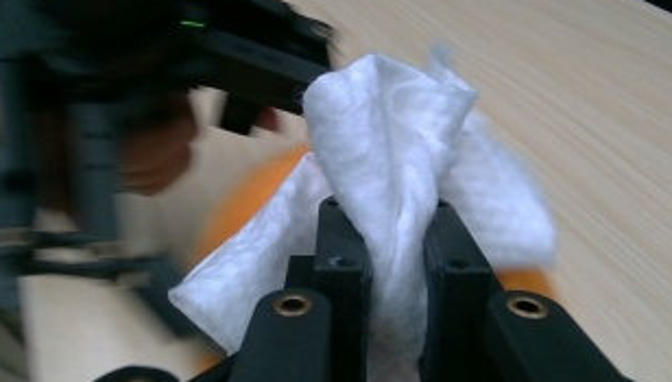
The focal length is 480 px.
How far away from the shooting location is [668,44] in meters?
0.435

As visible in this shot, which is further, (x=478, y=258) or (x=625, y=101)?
(x=625, y=101)

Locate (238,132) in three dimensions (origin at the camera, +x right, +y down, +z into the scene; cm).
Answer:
(-3.9, -2.4, 19.3)

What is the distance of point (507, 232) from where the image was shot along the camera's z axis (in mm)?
112

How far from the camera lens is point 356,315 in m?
0.074

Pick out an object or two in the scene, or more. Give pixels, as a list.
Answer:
- crumpled white tissue [396,138]

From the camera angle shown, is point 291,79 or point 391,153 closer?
point 391,153

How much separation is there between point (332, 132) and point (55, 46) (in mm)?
98

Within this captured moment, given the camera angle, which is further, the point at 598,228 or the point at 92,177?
the point at 598,228

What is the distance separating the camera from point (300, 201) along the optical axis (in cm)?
10.6

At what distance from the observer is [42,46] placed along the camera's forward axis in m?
0.133

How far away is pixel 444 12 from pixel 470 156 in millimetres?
404

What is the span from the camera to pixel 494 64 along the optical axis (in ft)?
1.334

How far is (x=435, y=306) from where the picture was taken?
0.076 meters

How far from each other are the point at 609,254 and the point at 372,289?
9.27 inches

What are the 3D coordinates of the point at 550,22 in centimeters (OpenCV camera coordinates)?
(20.9, -16.4, 46.2)

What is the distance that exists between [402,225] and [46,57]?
0.114m

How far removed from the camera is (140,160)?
0.182 meters
